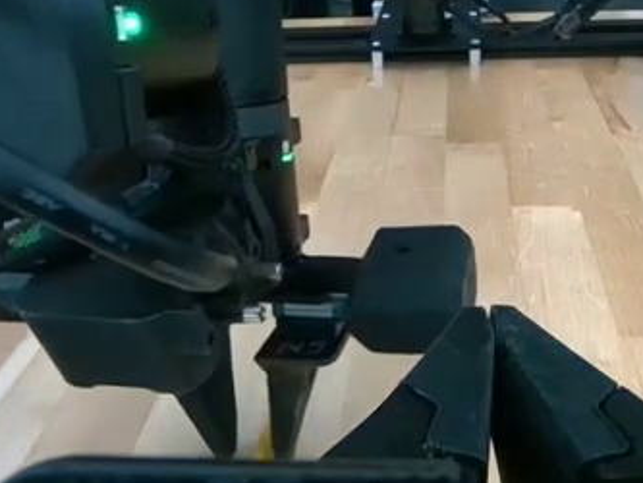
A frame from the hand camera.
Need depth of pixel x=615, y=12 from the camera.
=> 69.0 cm
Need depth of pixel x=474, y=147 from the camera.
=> 50.3 cm
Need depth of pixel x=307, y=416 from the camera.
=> 30.4 cm
